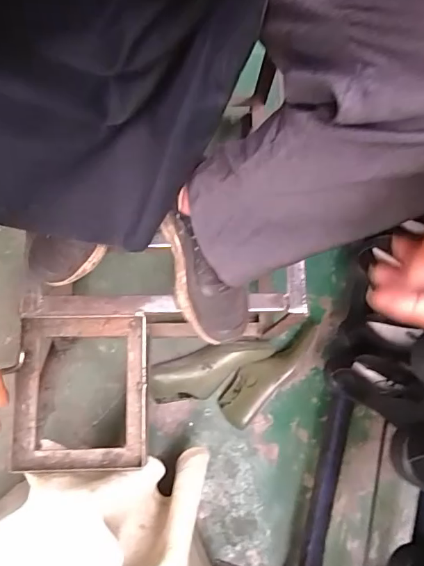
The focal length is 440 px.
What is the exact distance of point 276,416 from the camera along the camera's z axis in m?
0.93

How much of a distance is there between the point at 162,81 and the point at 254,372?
23.29 inches

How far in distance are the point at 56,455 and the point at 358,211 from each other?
520 mm

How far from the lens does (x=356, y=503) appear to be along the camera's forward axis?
2.922ft

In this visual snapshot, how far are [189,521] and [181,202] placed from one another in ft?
1.44

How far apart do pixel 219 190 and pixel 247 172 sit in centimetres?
7.8

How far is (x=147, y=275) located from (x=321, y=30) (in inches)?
25.83

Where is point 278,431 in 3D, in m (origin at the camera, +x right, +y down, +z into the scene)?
(0.136, 0.311, 0.918)

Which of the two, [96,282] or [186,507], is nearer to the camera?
[186,507]

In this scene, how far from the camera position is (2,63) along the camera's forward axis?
38.3 cm

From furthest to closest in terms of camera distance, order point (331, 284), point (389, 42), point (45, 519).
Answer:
point (331, 284)
point (45, 519)
point (389, 42)

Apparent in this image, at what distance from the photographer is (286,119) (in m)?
0.39

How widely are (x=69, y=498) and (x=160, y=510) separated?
177 mm

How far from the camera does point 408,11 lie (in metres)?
0.29

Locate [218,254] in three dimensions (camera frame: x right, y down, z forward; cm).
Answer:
(0.7, -3.5, 55.5)

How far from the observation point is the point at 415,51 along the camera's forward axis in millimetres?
283

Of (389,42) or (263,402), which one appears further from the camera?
(263,402)

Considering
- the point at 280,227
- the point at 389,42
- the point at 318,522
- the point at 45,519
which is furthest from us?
the point at 318,522

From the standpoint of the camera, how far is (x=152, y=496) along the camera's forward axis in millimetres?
678

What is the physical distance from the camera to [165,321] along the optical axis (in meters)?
0.88

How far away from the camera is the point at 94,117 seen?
0.49 metres

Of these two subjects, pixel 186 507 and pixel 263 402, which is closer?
pixel 186 507

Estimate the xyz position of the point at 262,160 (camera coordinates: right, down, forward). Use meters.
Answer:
(0.046, -0.115, 0.426)
